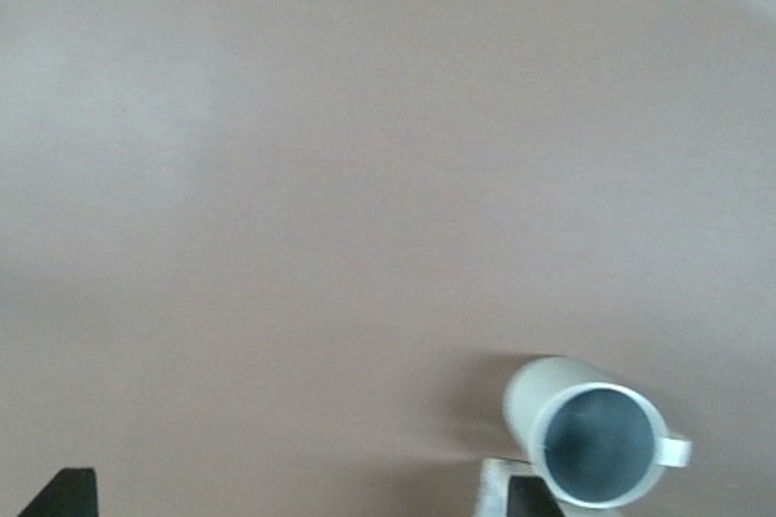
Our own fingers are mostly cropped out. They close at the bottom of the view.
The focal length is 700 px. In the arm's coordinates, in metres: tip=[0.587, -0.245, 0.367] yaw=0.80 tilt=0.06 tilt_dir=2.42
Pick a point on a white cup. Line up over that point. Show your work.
White cup: at (606, 458)
Where the gripper would land: (336, 317)
Gap right in the picture: about 0.190 m
Gap up in the picture: about -0.098 m
Picture right, in the arm's axes = (cos(yaw), sin(yaw)) = (cos(0.80), sin(0.80)) = (0.697, 0.717)
Picture up, in the arm's axes = (-sin(yaw), cos(yaw)) = (-0.717, 0.697)
Move = gap right * picture right + gap up * picture up = 0.190 * (0.697, 0.717) + (-0.098) * (-0.717, 0.697) = (0.203, 0.068) m
Goal = tip + move = (0.587, -0.245) + (0.203, 0.068) = (0.790, -0.177) m
Distance to move = sqrt(0.203^2 + 0.068^2) = 0.214 m
Lined up already (within 0.02 m)? 0.214 >= 0.02, so no
